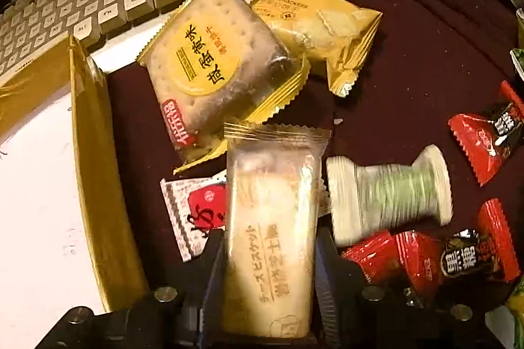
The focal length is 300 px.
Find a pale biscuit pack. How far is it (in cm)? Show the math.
Pixel: (271, 229)
Edge pixels: (226, 229), (316, 234)
Span in pixels = √((316 − 226)² + (234 − 229)²) = 90 px
True span ≈ 3.4 cm
Depth = focal length × true span ÷ span in pixels = 300 × 3.4 ÷ 90 = 11.3 cm
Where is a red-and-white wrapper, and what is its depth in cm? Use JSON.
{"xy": [193, 215], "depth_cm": 12.8}
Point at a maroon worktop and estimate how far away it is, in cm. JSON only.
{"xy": [420, 73], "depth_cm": 15.3}
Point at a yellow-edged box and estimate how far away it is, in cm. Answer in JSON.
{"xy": [97, 151], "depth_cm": 13.2}
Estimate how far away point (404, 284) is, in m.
0.10
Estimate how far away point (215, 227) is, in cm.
12.6
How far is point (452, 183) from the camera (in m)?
0.13
